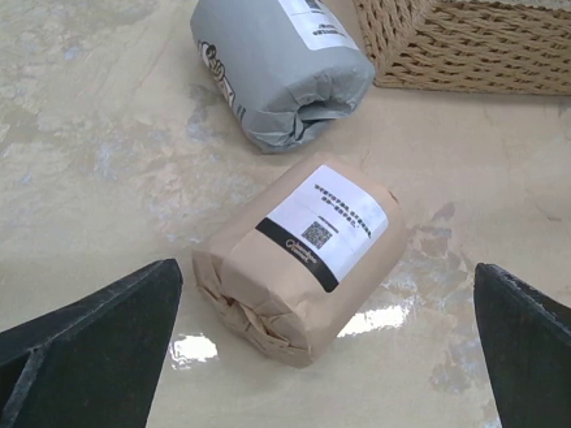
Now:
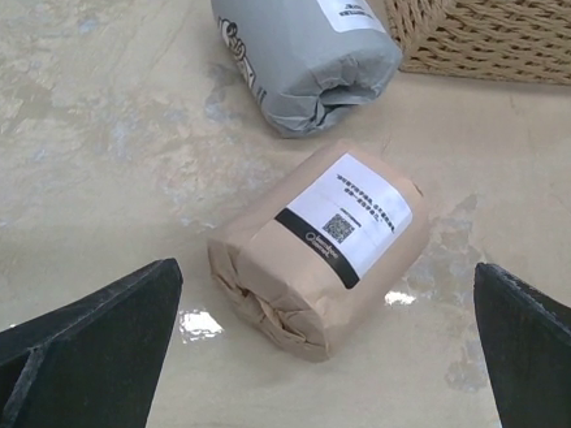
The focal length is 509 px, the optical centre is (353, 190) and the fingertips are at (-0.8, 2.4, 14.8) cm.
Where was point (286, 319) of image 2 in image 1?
[269, 324]
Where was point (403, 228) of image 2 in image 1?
[380, 233]
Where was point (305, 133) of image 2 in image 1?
[284, 148]
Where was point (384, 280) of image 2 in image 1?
[363, 284]
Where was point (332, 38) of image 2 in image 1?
[306, 56]
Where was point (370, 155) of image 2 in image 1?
[347, 166]
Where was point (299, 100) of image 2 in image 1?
[278, 116]
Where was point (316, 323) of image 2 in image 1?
[298, 326]
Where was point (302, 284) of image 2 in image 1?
[283, 288]
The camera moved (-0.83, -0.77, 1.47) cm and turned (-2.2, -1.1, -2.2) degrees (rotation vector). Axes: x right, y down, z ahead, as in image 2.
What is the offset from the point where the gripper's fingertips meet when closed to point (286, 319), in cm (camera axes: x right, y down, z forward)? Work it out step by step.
Same point in image 1: (269, 324)
Lens distortion: small
Without the rotation = (269, 324) rotated by (2.2, 1.1, 2.2) degrees = (275, 300)
Disparity in y = 300 − 319 = -19 px
Pixels from centre = 300 − 190 = 110 px
Depth = (focal length × move down − pixels from centre × move ahead) / disparity = (509 × (-0.77) − 110 × 1.47) / (-19) = (-391.93 − 161.7) / (-19) = -553.63 / (-19) = 29.1 cm
Right of the camera = (x − centre x) × depth / focal length = (286 − 353) × 29.1 / 509 = -3.8 cm
Down from the camera = (y − centre y) × depth / focal length = (319 − 190) × 29.1 / 509 = 7.4 cm
From the fingertips = (right, down, depth) − fingertips = (-3.8, 7.4, 29.1) − (-0.8, 2.4, 14.8) = (-3.0, 5.0, 14.3) cm
Would closing now pinch that exact spot? no
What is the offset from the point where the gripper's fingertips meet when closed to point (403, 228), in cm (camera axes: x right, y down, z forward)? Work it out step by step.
Same point in image 1: (380, 233)
Lens distortion: small
Without the rotation = (380, 233) rotated by (2.2, 1.1, 2.2) degrees = (388, 215)
Disparity in x = 388 − 403 = -15 px
Pixels from centre = 388 − 353 = 35 px
Depth = (focal length × move right − pixels from centre × move ahead) / disparity = (509 × (-0.83) − 35 × 1.47) / (-15) = (-422.47 − 51.45) / (-15) = -473.92 / (-15) = 31.6 cm
Right of the camera = (x − centre x) × depth / focal length = (403 − 353) × 31.6 / 509 = 3.1 cm
Down from the camera = (y − centre y) × depth / focal length = (228 − 190) × 31.6 / 509 = 2.4 cm
From the fingertips = (right, down, depth) − fingertips = (3.1, 2.4, 31.6) − (-0.8, 2.4, 14.8) = (3.9, 0.0, 16.8) cm
Would closing now pinch that exact spot? no
